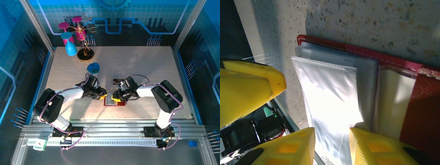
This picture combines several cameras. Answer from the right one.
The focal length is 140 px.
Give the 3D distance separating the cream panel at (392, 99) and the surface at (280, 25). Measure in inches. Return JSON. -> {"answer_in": 6.1}
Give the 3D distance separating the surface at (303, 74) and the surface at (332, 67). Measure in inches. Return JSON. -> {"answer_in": 1.2}
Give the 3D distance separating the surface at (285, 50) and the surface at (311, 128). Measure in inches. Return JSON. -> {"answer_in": 4.9}
